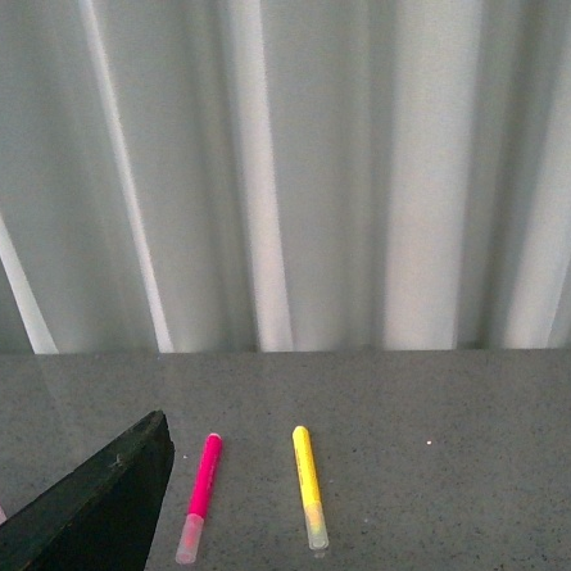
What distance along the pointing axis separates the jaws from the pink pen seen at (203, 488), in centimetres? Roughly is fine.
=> around 24 cm
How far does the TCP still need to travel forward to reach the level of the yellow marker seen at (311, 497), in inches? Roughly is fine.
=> around 9 in
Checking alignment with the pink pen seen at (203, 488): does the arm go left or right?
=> left
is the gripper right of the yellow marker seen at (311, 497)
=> yes
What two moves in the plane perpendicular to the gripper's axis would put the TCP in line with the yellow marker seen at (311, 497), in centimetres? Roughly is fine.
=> left: 3 cm, down: 29 cm
